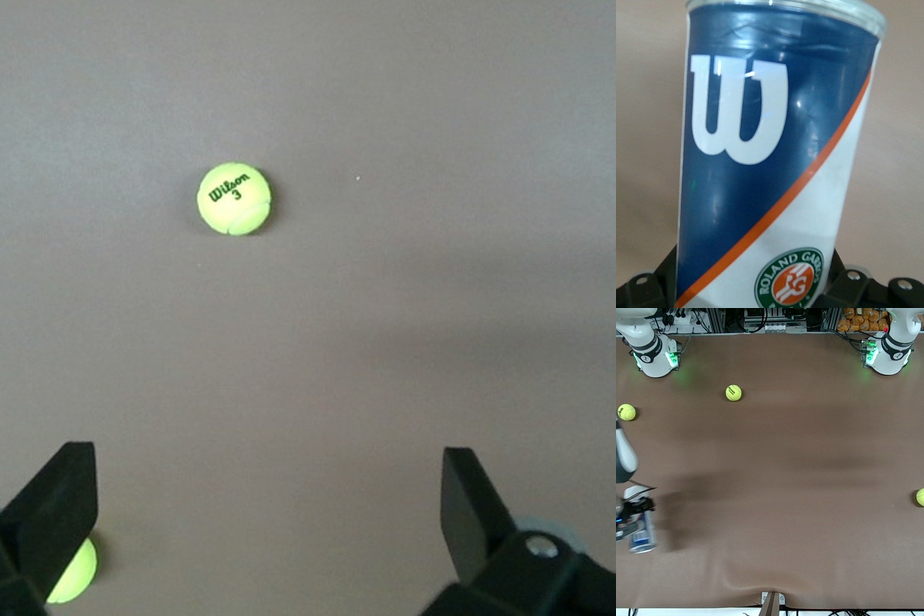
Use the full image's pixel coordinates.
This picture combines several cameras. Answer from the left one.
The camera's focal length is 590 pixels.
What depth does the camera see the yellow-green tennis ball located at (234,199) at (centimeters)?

Roughly 53.3 centimeters.

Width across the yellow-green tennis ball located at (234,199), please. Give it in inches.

Roughly 2.7 inches.

